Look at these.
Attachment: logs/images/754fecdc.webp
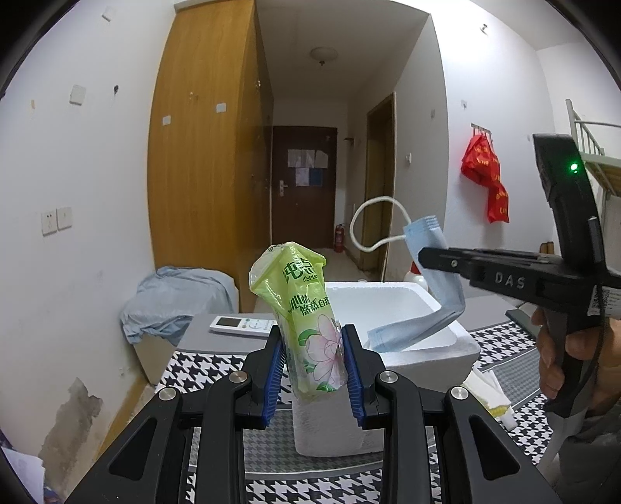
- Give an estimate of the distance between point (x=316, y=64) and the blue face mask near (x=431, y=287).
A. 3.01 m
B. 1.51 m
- A
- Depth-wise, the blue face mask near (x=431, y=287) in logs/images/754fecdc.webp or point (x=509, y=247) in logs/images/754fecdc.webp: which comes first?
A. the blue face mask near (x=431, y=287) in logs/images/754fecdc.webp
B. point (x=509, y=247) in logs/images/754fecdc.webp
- A
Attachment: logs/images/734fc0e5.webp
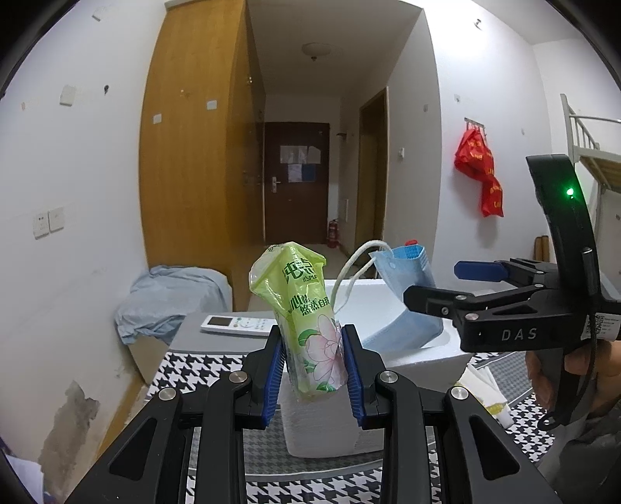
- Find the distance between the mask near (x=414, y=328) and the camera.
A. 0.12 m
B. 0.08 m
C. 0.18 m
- C
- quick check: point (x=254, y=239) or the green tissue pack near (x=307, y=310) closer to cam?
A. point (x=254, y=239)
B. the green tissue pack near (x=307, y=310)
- B
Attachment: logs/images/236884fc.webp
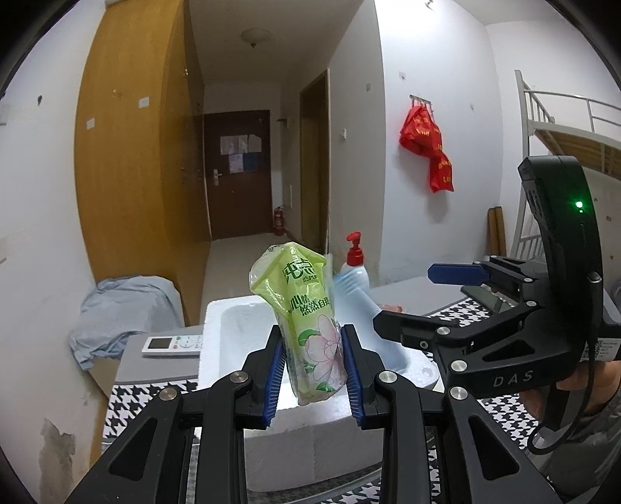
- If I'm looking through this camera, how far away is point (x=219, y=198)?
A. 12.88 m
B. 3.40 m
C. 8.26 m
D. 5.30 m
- B
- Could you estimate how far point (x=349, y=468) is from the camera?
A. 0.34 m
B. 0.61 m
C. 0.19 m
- C
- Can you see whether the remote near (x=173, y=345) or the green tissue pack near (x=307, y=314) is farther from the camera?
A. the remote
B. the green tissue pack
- A
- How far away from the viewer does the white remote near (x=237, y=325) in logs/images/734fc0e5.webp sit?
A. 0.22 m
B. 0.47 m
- B
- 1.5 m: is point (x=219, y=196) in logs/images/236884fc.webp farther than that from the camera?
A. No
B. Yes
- B
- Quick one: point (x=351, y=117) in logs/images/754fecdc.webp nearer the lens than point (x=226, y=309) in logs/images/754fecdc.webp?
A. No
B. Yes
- A
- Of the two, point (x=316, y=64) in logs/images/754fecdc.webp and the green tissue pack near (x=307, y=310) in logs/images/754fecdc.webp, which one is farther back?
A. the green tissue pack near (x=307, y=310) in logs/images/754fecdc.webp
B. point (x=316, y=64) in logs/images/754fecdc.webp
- B
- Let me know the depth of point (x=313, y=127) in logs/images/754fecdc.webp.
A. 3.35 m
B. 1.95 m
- A
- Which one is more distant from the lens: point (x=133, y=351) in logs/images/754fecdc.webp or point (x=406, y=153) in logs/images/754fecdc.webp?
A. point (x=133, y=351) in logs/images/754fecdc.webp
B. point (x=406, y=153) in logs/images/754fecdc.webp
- B
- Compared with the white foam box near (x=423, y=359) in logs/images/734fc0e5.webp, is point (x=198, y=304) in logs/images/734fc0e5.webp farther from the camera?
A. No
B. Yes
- B
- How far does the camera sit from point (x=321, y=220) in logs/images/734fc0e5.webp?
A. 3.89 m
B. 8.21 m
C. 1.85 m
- A
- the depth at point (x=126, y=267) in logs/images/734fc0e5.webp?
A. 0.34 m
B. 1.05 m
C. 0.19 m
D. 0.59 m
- B
